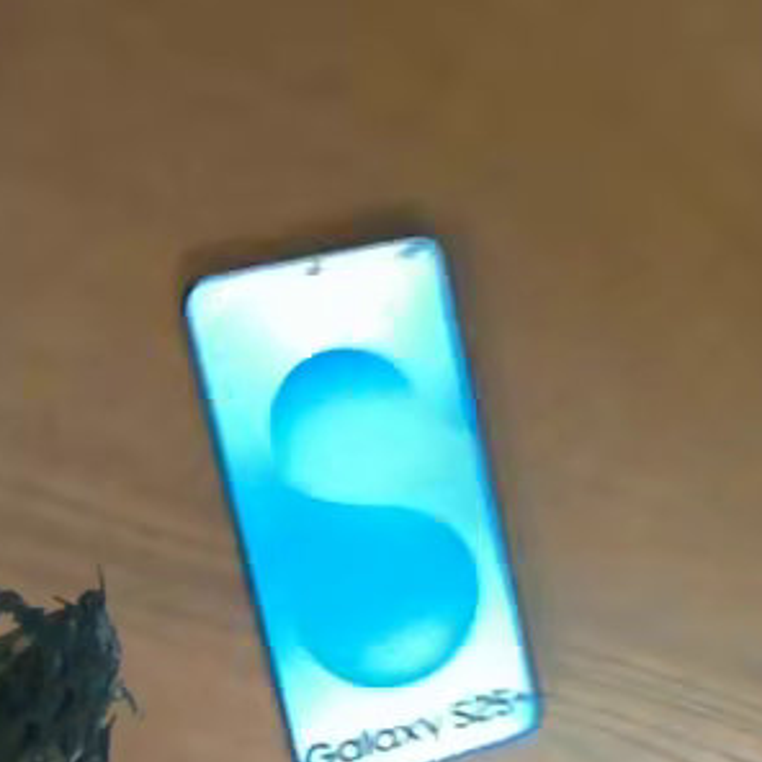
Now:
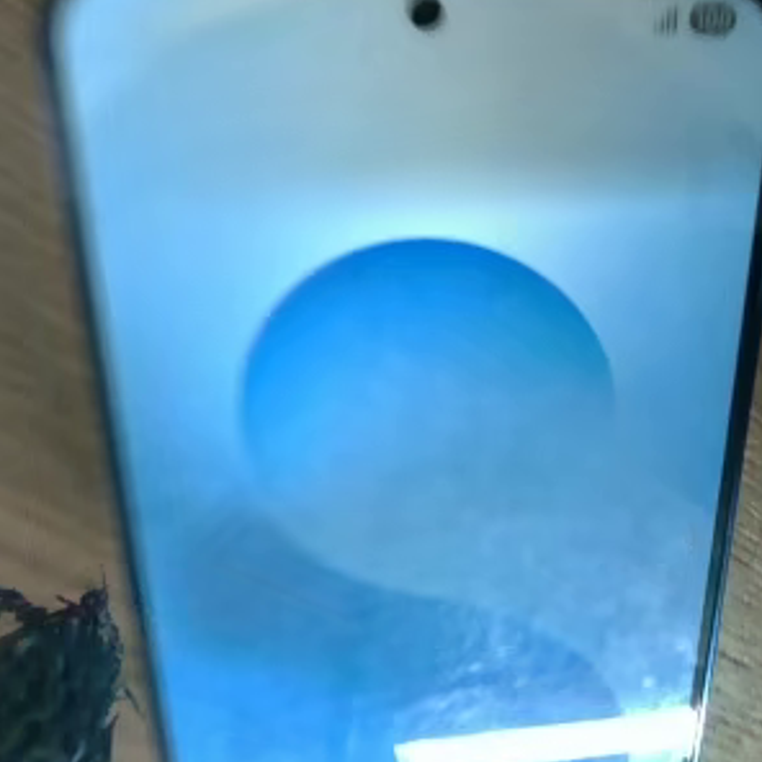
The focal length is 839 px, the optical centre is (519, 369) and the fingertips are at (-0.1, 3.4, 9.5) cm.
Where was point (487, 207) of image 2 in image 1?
[351, 335]
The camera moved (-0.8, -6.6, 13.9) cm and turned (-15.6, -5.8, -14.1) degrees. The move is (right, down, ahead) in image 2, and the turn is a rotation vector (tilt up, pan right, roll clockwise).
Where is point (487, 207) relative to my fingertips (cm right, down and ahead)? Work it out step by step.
Same point in image 1: (351, 335)
Lens distortion: small
Corrected for the turn = (351, 335) rotated by (15.6, 5.8, 14.1) degrees = (473, 70)
Shift in y = 70 - 207 = -137 px
Pixels from centre = 70 - 369 = -299 px
Depth = (focal length * move down - pixels from centre * move ahead) / shift = (839 * (-6.6) - (-299) * 13.9) / (-137) = (-5537.4 - (-4156.1)) / (-137) = -1381.3 / (-137) = 10.1 cm
Right of the camera = (x - centre x) * depth / focal length = (487 - 519) * 10.1 / 839 = -0.4 cm
Down from the camera = (y - centre y) * depth / focal length = (207 - 369) * 10.1 / 839 = -2.0 cm
Offset = (right, down, depth) - fingertips = (-0.4, -2.0, 10.1) - (-0.1, 3.4, 9.5) = (-0.3, -5.4, 0.6) cm
Would the fingertips close on that exact spot? no
